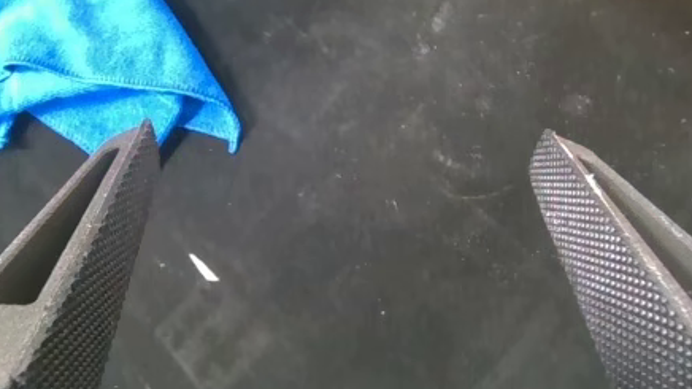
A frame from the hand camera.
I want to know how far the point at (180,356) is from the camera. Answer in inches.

I'd say 10.4 inches.

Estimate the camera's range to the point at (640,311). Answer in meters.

0.083 meters, roughly.

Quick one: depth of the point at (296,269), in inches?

Roughly 10.3 inches.

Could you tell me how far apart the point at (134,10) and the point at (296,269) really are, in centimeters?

They're about 17.3 centimeters apart.

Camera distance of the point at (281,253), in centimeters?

I'd say 26.5 centimeters.

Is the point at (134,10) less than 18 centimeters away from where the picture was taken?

No.

